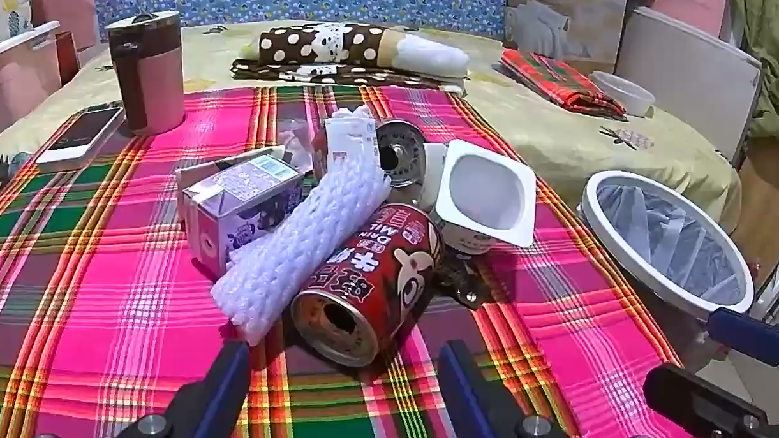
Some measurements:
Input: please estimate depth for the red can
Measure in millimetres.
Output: 178 mm
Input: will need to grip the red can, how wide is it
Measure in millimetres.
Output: 97 mm
